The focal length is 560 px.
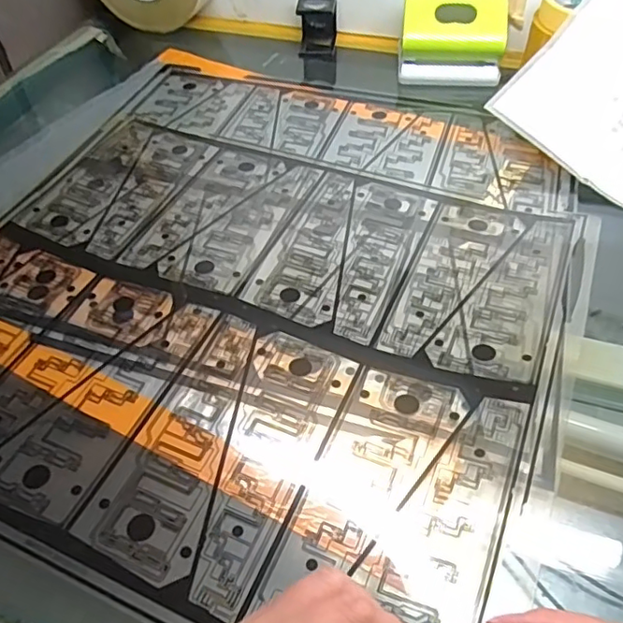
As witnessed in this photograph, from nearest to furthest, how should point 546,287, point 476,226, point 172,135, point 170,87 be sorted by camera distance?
point 546,287 → point 476,226 → point 172,135 → point 170,87

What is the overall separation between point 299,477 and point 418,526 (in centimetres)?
6.4

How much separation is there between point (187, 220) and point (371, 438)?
22.5 centimetres

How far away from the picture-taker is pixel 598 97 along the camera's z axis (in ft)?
1.495

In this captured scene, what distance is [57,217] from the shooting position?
0.439 m

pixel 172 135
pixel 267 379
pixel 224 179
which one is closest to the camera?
pixel 267 379

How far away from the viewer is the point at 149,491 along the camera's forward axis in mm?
289

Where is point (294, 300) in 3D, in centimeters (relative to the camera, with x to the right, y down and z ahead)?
(-1.1, -0.7, 37.2)

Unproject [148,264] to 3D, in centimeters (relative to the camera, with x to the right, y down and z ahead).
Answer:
(-11.5, -3.3, 39.9)

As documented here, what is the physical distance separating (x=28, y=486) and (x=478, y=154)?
40.7cm

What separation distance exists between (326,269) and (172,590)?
0.715ft

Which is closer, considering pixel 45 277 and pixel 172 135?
pixel 45 277

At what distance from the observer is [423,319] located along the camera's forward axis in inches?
14.06

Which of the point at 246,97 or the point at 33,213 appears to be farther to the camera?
the point at 246,97

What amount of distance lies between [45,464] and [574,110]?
454 millimetres

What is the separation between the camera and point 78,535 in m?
0.275

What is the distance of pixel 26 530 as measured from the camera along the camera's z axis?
278 mm

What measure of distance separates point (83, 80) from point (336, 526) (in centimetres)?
63.7

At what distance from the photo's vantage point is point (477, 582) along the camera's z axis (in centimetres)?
24.1

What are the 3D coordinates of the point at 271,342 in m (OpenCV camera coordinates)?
(-0.024, 0.020, 0.348)

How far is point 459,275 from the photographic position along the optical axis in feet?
1.254

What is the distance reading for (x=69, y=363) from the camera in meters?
0.344
